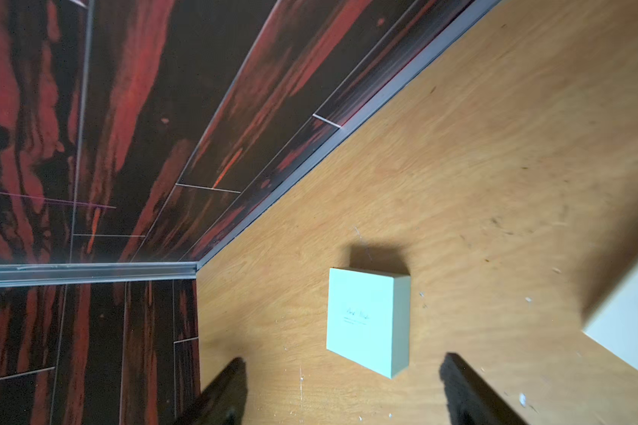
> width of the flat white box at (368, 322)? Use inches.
~3.7 in
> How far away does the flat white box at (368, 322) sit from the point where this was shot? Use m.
~0.267 m
